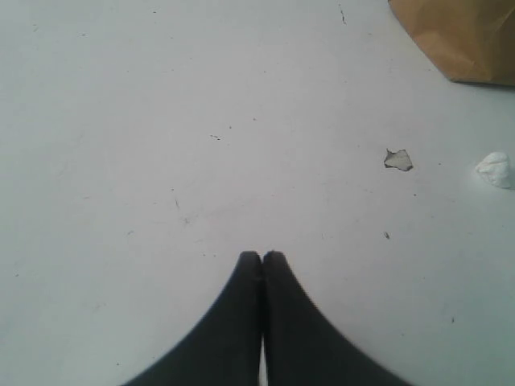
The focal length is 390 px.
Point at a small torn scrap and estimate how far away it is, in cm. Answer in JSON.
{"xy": [397, 160], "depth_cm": 29.7}
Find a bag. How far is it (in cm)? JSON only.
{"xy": [465, 36], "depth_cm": 34.1}
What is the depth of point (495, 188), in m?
0.280
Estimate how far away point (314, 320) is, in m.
0.079
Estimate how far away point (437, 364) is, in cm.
20.3
